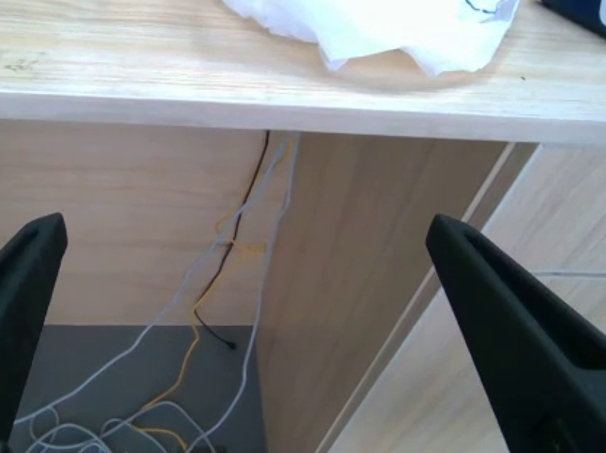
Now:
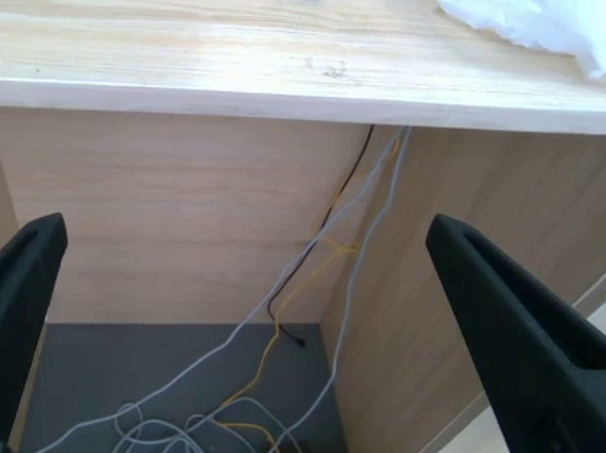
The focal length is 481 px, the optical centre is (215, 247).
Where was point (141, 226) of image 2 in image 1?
hidden
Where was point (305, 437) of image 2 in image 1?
[222, 442]
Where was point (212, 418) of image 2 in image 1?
[129, 423]
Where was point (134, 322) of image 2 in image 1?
[62, 323]
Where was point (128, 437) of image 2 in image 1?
[40, 442]
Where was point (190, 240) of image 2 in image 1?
[104, 241]
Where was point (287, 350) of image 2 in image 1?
[211, 353]
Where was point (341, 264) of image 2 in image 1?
[263, 267]
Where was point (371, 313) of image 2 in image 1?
[282, 317]
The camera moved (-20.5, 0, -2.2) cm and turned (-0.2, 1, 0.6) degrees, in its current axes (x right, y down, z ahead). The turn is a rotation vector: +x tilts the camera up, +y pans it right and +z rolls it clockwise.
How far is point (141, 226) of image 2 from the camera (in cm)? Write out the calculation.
Match in image 1: hidden, so can't triangulate
Depth by eye: about 102.7 cm
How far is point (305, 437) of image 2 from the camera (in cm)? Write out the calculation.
Match in image 1: (222, 442)
Lens distortion: small
Corrected for the turn = (222, 442) rotated by (0.2, -1, -0.6) degrees = (216, 440)
Disparity in x = 216 - 305 = -89 px
Pixels from centre = 216 - 215 = 1 px
Depth = (focal length * move right - pixels from centre * move ahead) / disparity = (481 * (-20.5) - 1 * (-2.2)) / (-89) = (-9860.5 - (-2.2)) / (-89) = -9858.3 / (-89) = 110.8 cm
